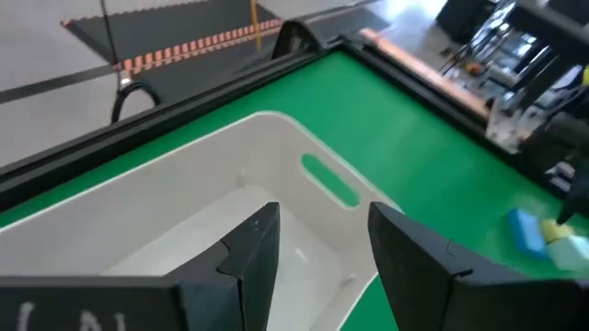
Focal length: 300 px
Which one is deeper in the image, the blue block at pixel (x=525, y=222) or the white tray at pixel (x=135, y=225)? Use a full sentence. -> As for the white tray at pixel (x=135, y=225) and the blue block at pixel (x=525, y=222), the farther away is the blue block.
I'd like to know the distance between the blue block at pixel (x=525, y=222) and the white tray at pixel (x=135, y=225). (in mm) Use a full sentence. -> A string stretched from the blue block at pixel (x=525, y=222) to the white tray at pixel (x=135, y=225) would measure 416 mm.
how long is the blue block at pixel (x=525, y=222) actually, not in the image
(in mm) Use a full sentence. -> Taking its longest dimension, the blue block at pixel (x=525, y=222) measures about 58 mm.
